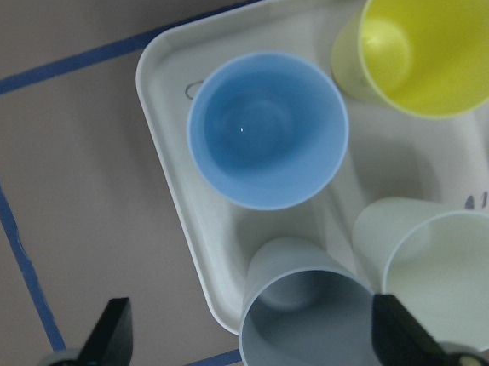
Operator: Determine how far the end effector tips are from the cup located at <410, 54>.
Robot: 18.6 centimetres
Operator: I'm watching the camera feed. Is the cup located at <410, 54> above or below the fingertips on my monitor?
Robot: above
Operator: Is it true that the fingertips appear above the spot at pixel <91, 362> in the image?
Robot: yes
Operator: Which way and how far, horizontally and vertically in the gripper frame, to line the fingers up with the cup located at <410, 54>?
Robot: right: 10.7 centimetres; up: 11.5 centimetres
